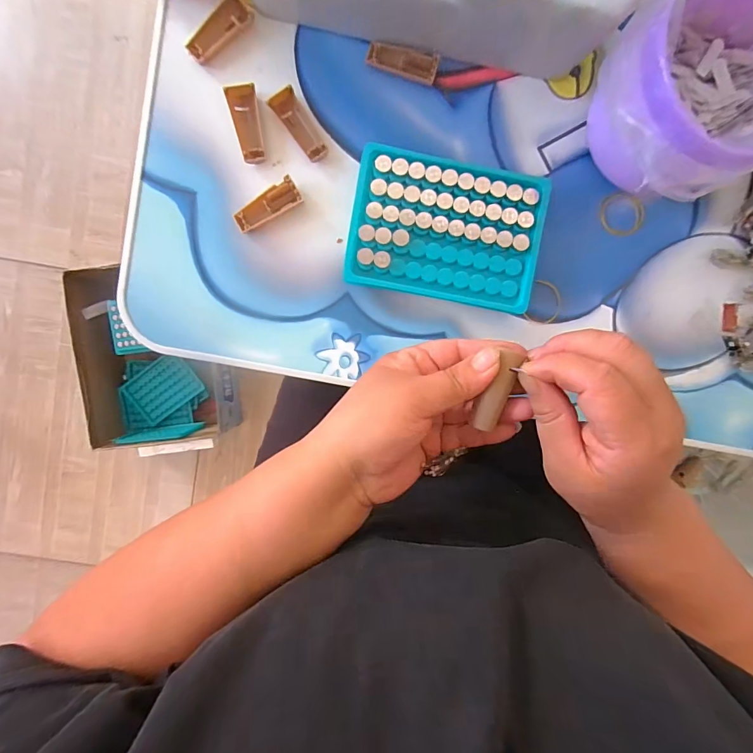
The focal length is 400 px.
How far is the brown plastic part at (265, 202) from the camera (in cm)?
28.7
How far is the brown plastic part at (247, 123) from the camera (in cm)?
28.2
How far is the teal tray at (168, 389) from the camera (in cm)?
76.6
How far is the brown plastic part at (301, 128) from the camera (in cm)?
28.5
